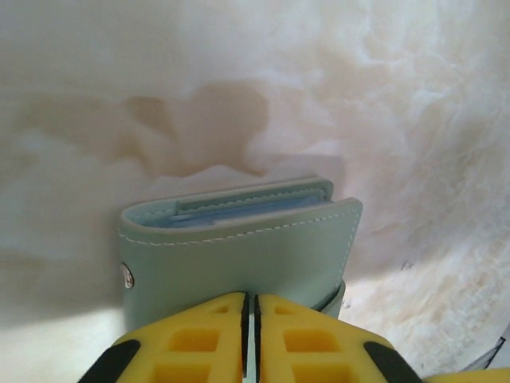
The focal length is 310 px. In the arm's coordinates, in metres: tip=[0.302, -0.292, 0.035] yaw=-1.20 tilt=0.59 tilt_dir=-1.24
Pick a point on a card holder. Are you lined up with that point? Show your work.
Card holder: pixel (276, 238)
Spot straight below the gripper: (220, 271)
Error right in the picture ~ 0.010 m
Error up in the picture ~ 0.022 m
Picture right, in the arm's axes = (cos(yaw), sin(yaw)) = (cos(-1.20), sin(-1.20)) = (0.362, -0.932)
Picture up, in the arm's axes = (-sin(yaw), cos(yaw)) = (0.932, 0.362)
Move = error right * picture right + error up * picture up = 0.010 * (0.362, -0.932) + 0.022 * (0.932, 0.362) = (0.024, -0.001) m
Target = tip + move = (0.302, -0.292) + (0.024, -0.001) = (0.326, -0.293) m
Length of the move = sqrt(0.024**2 + (-0.001)**2) = 0.024 m
Lined up (within 0.02 m)? 0.024 >= 0.02, so no
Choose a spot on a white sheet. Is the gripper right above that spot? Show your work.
White sheet: pixel (135, 100)
Spot straight below the gripper: (220, 271)
Error right in the picture ~ -0.019 m
Error up in the picture ~ 0.060 m
Picture right, in the arm's axes = (cos(yaw), sin(yaw)) = (cos(-1.20), sin(-1.20)) = (0.362, -0.932)
Picture up, in the arm's axes = (-sin(yaw), cos(yaw)) = (0.932, 0.362)
Move = error right * picture right + error up * picture up = -0.019 * (0.362, -0.932) + 0.060 * (0.932, 0.362) = (0.049, 0.039) m
Target = tip + move = (0.302, -0.292) + (0.049, 0.039) = (0.351, -0.253) m
Length of the move = sqrt(0.049**2 + 0.039**2) = 0.063 m
Lined up (within 0.02 m)? 0.063 >= 0.02, so no
